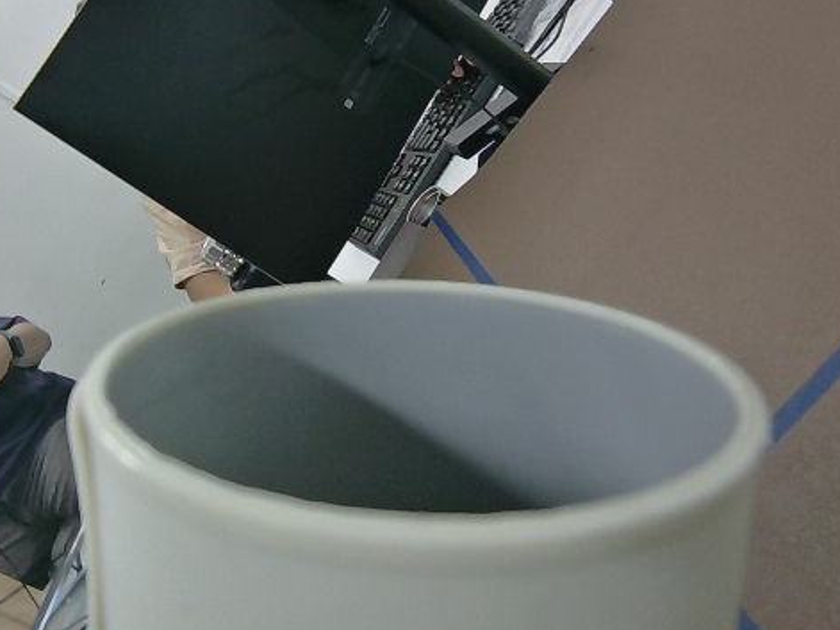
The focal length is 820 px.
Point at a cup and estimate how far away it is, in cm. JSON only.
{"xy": [384, 480], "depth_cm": 15.0}
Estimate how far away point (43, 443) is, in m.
1.868
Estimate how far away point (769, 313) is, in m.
0.363
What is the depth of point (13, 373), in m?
1.925
